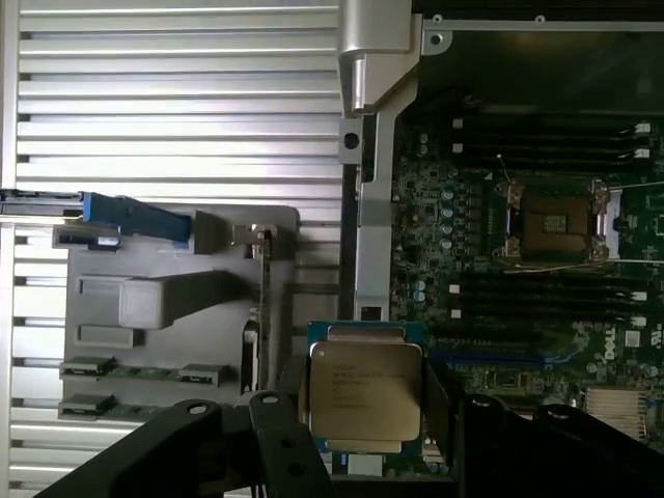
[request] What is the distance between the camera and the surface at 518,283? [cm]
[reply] Approximately 34 cm.
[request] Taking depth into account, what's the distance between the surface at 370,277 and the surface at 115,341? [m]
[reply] Approximately 0.28 m.
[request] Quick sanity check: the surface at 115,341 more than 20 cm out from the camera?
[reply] Yes.
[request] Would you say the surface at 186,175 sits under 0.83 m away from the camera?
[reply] Yes.
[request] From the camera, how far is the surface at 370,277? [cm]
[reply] Approximately 20 cm.
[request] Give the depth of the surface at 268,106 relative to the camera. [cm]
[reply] Approximately 38 cm.
